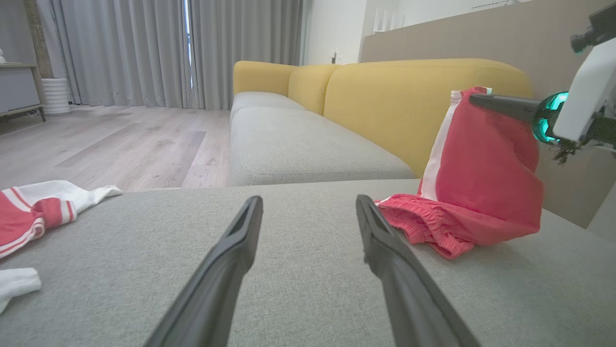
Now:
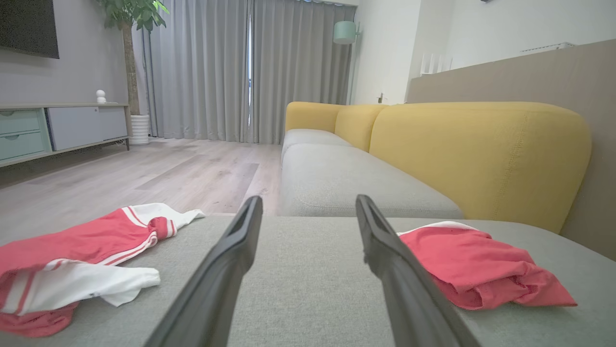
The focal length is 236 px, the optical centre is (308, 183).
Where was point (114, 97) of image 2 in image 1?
[16, 55]
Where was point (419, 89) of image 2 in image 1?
[373, 48]
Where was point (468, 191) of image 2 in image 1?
[419, 150]
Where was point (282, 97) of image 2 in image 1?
[228, 56]
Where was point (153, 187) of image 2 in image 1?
[77, 163]
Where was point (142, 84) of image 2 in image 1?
[53, 40]
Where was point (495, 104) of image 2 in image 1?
[446, 61]
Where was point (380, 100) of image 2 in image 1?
[333, 60]
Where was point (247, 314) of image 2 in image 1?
[162, 316]
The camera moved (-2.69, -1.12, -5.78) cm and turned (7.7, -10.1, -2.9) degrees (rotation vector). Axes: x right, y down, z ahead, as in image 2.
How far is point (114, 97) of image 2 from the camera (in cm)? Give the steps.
In image 1: (16, 55)
Lens distortion: too large to triangulate
Depth by eye ≈ 268.8 cm
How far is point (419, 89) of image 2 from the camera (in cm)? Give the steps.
In image 1: (373, 48)
Lens distortion: small
With the camera's turn undone = (373, 48) rotated by (-7.7, 10.1, 2.9) degrees = (421, 84)
Shift in y = 84 − 89 = -5 px, too small to triangulate
Depth by eye ≈ 166.4 cm
